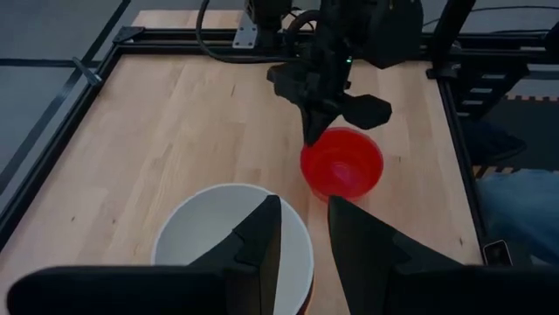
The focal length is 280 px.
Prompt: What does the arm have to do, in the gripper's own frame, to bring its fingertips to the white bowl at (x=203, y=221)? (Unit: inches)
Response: 3.8 inches left, then 4.5 inches down, then 6.8 inches forward.

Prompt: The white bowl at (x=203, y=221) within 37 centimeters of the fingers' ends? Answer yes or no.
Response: yes

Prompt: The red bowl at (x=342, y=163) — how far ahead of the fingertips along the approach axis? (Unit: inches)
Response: 12.8 inches.

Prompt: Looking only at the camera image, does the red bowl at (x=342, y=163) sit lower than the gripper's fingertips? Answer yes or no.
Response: No.

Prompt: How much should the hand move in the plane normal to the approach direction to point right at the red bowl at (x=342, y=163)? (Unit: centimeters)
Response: 8.6 centimeters right, then 10.3 centimeters down.

